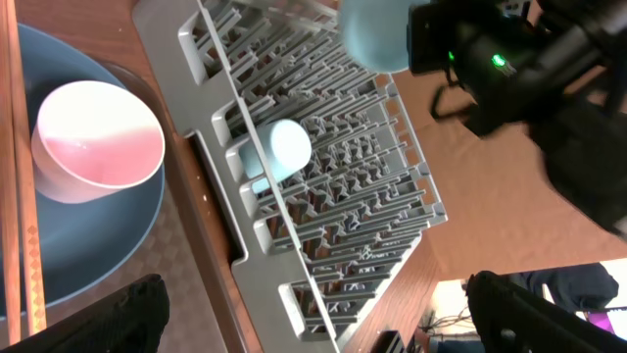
Pick the nearer of the surface at (570, 15) and the surface at (121, 254). -> the surface at (570, 15)
Camera-to-surface at (241, 304) range, in m? -> 0.356 m
Please tell me whether the surface at (597, 70) or the surface at (127, 54) is farther from the camera. -> the surface at (127, 54)
Depth comparison between the surface at (181, 91) and the surface at (376, 256): which is farther? -> the surface at (376, 256)
